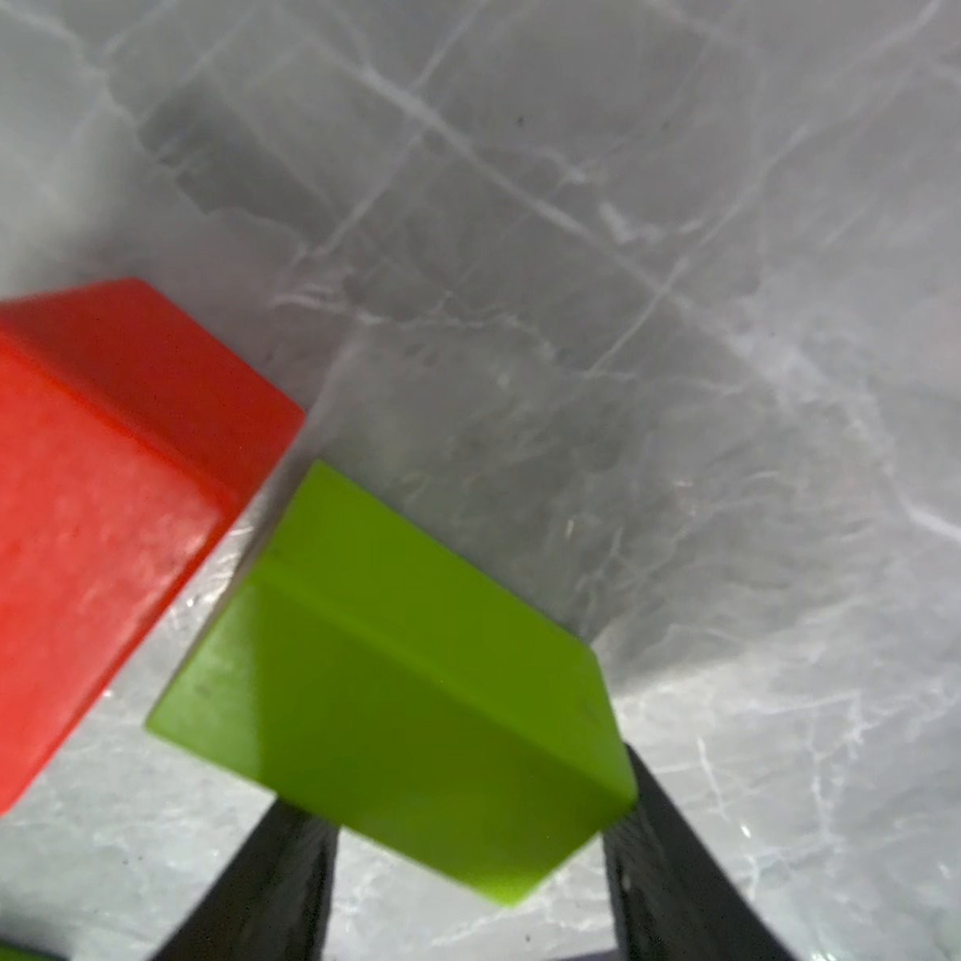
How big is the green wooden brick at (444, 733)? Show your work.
Actual span: about 5.8 cm
Edge pixels: (232, 594), (595, 832)
Apparent span = sqrt((595 - 232)^2 + (832 - 594)^2) = 434 px
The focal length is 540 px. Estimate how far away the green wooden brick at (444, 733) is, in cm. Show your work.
Depth = focal length * actual span / apparent span = 540 * 5.8 / 434 = 7.2 cm
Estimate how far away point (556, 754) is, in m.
0.071
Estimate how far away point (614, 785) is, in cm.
7.3
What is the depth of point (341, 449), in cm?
8.6
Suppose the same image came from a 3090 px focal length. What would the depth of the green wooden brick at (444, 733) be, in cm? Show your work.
Depth = focal length * actual span / apparent span = 3090 * 5.8 / 434 = 41.3 cm
